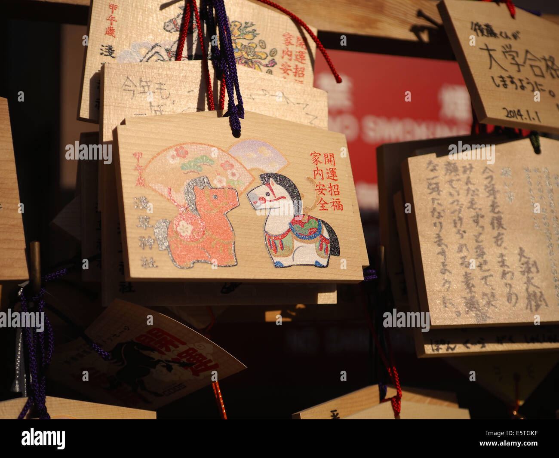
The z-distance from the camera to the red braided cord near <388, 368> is 0.463 m.
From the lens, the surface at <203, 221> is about 0.367 m away.
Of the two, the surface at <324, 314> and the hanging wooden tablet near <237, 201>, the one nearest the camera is the hanging wooden tablet near <237, 201>.
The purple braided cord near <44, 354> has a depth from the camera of 0.384 m.
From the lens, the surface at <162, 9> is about 0.414 m away.
